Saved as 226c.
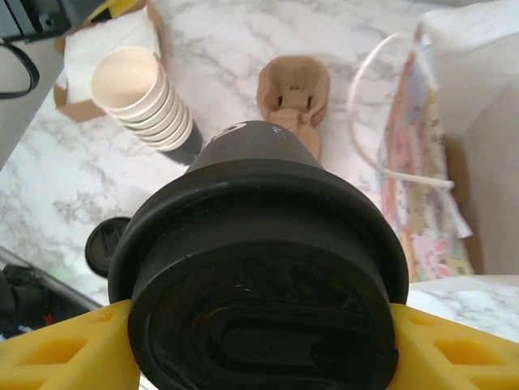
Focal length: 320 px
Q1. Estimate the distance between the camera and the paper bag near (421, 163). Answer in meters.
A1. 0.269 m.

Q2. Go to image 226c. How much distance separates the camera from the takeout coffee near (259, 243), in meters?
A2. 0.068 m.

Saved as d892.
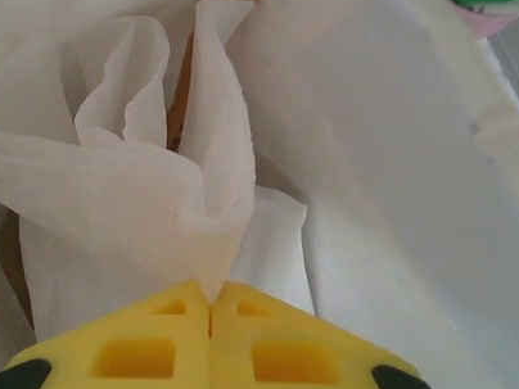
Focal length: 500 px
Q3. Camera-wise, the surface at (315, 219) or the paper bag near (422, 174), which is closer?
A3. The paper bag near (422, 174).

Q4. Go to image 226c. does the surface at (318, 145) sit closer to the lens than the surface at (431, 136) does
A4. No.

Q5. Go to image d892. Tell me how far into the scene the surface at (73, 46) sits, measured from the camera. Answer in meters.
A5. 0.115 m.

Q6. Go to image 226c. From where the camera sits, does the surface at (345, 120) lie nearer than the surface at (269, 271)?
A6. No.

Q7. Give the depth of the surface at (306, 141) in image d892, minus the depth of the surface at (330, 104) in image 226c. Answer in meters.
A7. -0.391 m.

